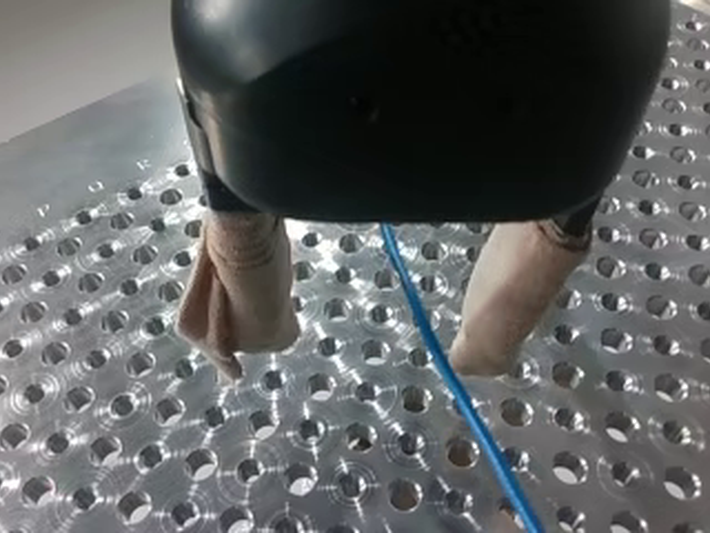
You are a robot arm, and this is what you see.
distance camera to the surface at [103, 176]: 26cm
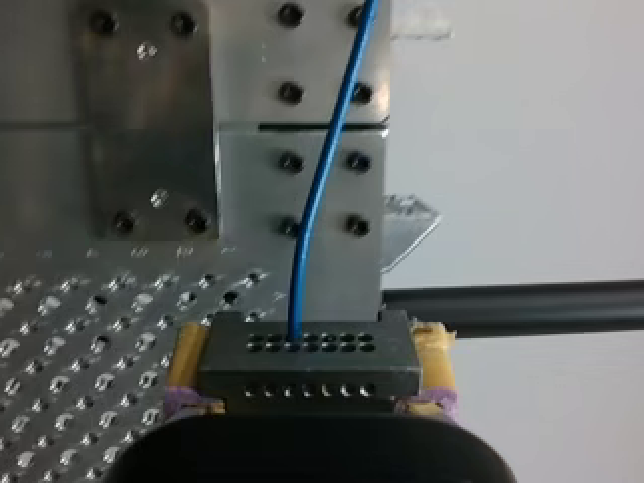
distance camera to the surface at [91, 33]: 24cm
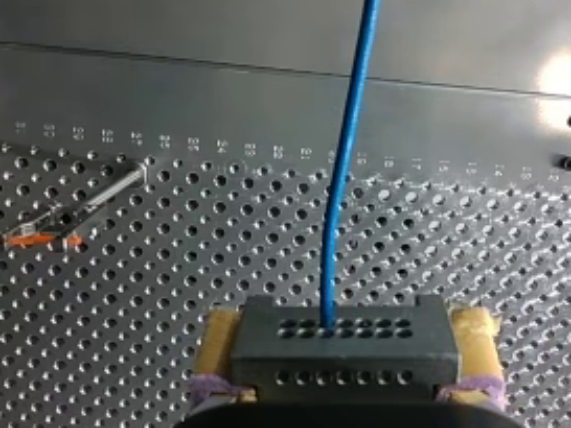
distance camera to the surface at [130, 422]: 52cm
